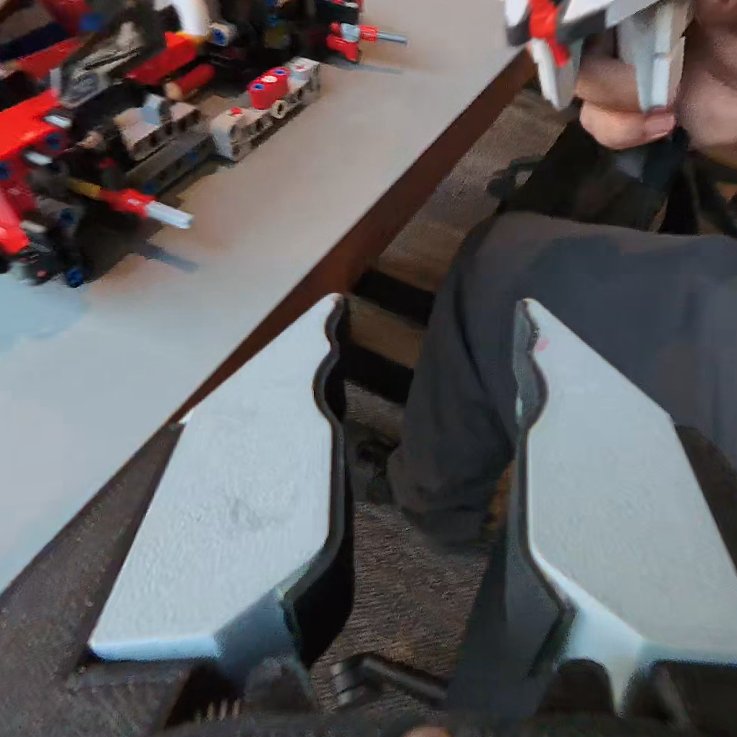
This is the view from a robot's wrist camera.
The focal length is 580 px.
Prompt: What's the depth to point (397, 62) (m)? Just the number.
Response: 0.306

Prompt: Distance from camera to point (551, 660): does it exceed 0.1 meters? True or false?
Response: False

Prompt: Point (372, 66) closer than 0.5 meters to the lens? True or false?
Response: True

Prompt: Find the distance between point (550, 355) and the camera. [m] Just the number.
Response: 0.106

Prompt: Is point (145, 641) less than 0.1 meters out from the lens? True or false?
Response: True

